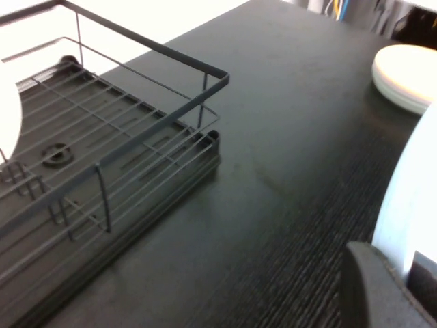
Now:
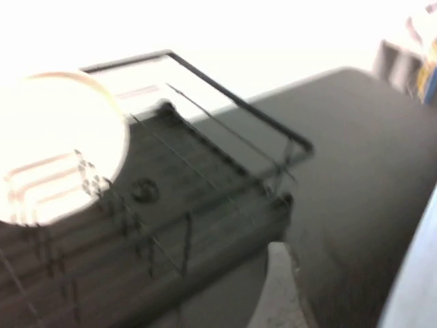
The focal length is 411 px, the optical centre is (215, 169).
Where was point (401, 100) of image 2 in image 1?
[318, 21]
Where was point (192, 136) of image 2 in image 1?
[102, 88]
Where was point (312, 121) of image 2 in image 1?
[230, 54]
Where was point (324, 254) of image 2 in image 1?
[257, 183]
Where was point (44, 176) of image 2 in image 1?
out of view
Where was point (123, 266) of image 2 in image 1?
[40, 238]
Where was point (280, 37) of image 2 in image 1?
out of view
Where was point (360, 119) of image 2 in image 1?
[279, 45]
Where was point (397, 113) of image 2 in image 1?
[314, 33]
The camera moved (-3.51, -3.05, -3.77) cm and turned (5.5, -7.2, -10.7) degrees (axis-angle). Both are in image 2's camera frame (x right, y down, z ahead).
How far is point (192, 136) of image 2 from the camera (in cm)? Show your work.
Match in image 1: (102, 88)
Lens distortion: small
Without the rotation = (102, 88) rotated by (-5.5, 7.2, 10.7) degrees = (170, 116)
Disparity in x = 170 − 192 = -22 px
Pixels from centre = 170 − 215 = -45 px
Depth = (focal length × move right − pixels from centre × move ahead) / disparity = (411 × (-3.51) − (-45) × (-3.77)) / (-22) = (-1442.61 − 169.65) / (-22) = -1612.26 / (-22) = 73.3 cm
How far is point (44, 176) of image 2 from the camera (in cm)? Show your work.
Match in image 1: out of view, so can't triangulate
Estimated depth ≈ 49.2 cm
